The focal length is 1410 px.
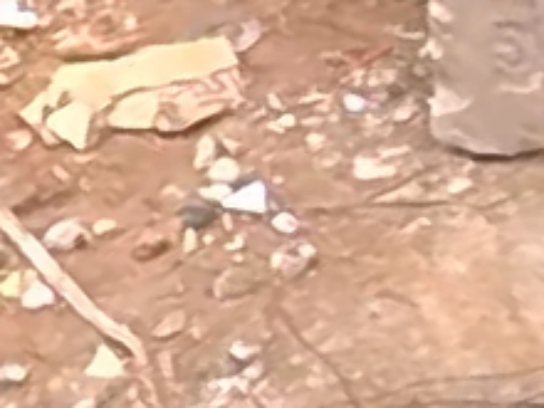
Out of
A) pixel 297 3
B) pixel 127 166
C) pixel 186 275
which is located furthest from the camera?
pixel 297 3

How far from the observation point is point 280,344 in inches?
38.40

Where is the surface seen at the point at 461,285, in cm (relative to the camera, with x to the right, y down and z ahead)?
(13.2, 5.7, 98.5)

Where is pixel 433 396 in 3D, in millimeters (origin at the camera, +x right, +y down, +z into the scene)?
(104, 124, 909)

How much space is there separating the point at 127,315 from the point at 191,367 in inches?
3.53

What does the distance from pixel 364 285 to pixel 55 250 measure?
9.92 inches

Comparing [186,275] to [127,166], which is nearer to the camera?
[186,275]

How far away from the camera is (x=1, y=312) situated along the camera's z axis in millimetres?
1051

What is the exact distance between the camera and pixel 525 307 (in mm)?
961

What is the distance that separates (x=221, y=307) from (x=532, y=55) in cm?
30.0

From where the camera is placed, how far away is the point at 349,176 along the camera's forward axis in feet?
3.775

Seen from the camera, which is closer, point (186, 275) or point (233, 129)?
point (186, 275)

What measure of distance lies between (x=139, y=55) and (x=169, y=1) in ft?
0.495

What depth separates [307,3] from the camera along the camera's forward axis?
1407mm

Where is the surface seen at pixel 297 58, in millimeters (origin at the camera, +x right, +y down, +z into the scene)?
(24, -137, 1325)

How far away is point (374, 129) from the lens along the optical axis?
1.206m

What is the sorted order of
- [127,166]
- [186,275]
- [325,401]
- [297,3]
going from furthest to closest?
[297,3]
[127,166]
[186,275]
[325,401]

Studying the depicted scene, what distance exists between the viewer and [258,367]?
37.96 inches

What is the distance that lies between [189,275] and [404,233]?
16.6 centimetres

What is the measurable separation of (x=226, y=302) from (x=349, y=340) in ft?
0.349

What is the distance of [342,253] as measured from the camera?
3.498 ft

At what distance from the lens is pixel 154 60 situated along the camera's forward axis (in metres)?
1.299

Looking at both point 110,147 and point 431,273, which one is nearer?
point 431,273
